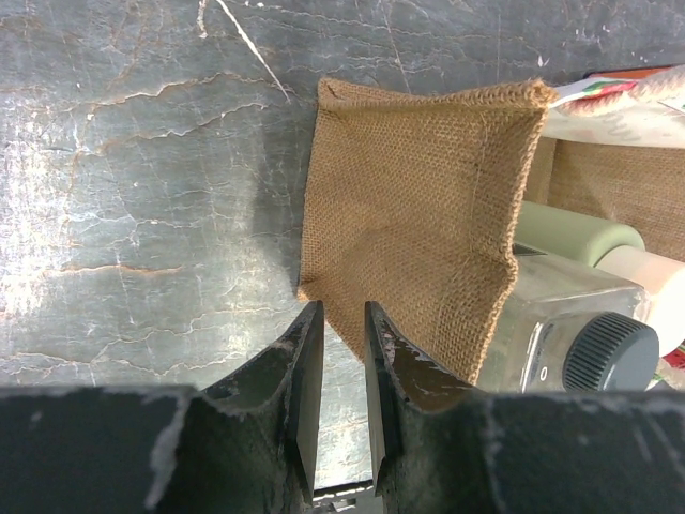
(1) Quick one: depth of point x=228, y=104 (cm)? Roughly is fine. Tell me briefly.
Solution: It's roughly 23 cm from the lens.
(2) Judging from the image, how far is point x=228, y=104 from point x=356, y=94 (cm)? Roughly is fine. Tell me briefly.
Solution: Roughly 7 cm in a straight line.
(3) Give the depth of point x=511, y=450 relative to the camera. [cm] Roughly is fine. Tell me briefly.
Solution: Looks like 3 cm.
